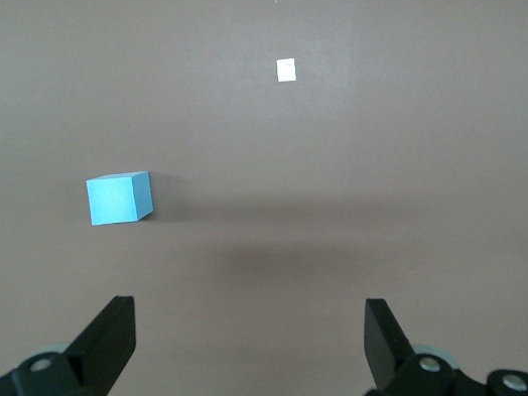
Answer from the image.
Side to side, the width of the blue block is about 0.080 m.
